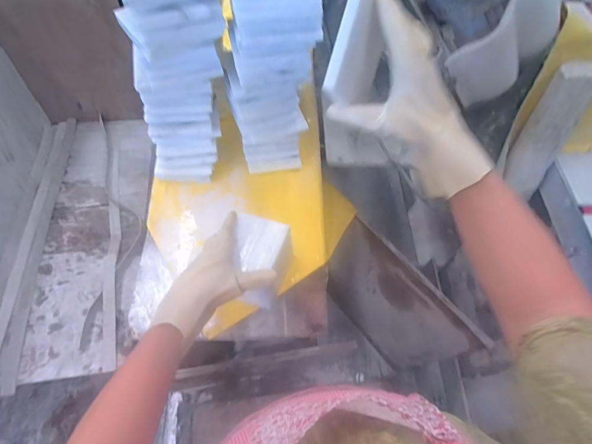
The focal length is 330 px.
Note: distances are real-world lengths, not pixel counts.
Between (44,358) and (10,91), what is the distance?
0.924 meters

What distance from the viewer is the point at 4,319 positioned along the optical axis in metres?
1.031

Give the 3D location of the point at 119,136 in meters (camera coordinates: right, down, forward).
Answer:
(-0.728, -0.355, 1.379)

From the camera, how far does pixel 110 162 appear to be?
1327mm

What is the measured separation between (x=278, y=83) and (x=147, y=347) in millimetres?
376

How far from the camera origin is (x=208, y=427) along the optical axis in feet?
3.564

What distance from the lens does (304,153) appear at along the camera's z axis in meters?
0.651

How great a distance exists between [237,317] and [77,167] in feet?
3.831

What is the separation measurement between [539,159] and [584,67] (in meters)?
0.177

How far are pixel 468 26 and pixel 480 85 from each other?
0.319 ft

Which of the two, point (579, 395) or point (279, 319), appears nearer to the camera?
point (579, 395)

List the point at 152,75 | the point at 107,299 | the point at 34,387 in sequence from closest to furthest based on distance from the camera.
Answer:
the point at 152,75 < the point at 107,299 < the point at 34,387

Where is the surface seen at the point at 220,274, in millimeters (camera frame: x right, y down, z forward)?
(-89, 62, 393)

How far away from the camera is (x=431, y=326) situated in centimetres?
82.5

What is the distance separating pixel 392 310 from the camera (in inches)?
37.81

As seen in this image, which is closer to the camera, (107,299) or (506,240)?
(506,240)

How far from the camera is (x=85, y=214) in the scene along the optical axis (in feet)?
4.002

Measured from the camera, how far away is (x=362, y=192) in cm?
153.7

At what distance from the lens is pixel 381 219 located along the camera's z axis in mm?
1539

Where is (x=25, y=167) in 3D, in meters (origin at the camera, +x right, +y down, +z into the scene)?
(-1.002, -0.200, 1.237)

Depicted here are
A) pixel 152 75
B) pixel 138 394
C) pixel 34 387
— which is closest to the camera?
pixel 138 394

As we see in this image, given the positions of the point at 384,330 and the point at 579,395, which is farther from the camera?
the point at 384,330

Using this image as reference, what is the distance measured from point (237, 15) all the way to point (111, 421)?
0.421 metres
